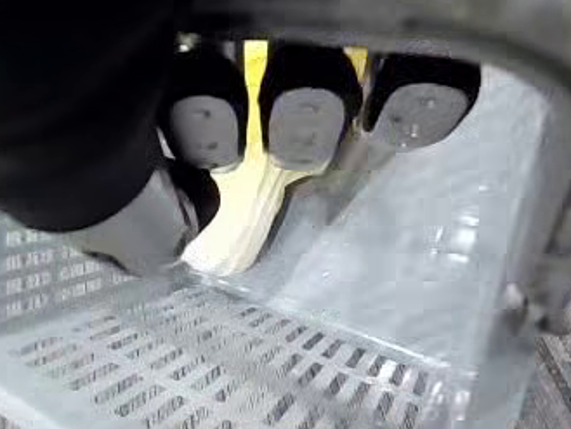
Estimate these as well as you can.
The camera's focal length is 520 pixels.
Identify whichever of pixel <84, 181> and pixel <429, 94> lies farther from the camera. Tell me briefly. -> Pixel <429, 94>, I'd say.
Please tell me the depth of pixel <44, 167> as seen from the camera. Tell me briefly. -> Roughly 0.069 metres.
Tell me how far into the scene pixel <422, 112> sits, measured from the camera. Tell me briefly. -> Around 0.105 metres.
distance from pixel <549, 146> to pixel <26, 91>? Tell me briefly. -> Looks like 0.070 metres.
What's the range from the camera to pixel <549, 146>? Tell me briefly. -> 0.078 metres.
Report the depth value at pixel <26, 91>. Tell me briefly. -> About 0.057 metres from the camera.
